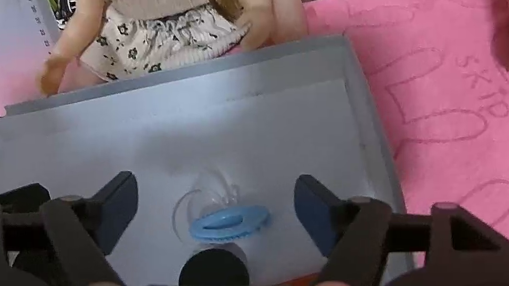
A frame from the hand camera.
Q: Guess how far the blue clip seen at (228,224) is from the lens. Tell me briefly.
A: Approximately 185 mm.
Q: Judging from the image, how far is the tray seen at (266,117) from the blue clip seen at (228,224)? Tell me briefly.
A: Roughly 72 mm in a straight line.
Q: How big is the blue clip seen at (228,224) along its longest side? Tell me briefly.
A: It's about 40 mm long.
